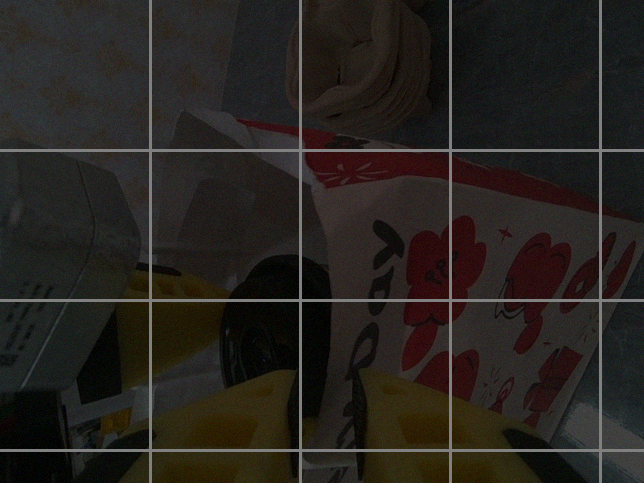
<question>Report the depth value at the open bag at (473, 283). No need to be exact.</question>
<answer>6 in.</answer>
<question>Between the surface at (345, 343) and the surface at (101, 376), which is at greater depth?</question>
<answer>The surface at (101, 376).</answer>
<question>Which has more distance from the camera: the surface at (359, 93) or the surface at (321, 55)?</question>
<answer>The surface at (321, 55).</answer>
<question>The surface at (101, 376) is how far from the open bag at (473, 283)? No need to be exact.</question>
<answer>6 in.</answer>
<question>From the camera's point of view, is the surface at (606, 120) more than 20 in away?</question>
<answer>No.</answer>
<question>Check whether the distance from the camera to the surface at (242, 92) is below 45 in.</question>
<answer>Yes.</answer>
